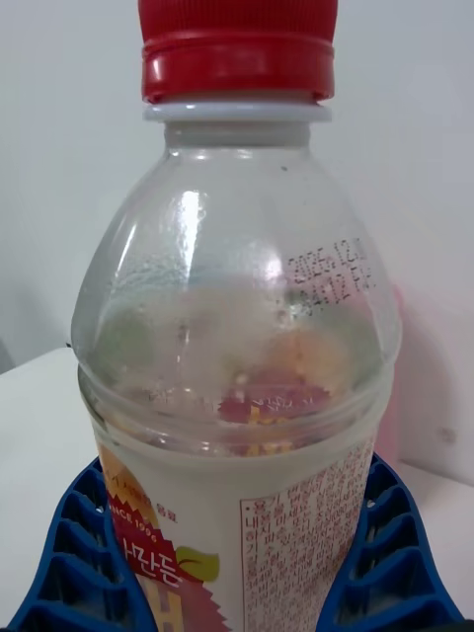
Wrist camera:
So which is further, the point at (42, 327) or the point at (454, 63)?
The point at (42, 327).
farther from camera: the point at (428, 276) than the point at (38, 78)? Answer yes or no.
No.
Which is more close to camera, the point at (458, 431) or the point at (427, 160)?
The point at (427, 160).
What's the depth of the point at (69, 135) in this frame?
Around 24.4 inches.
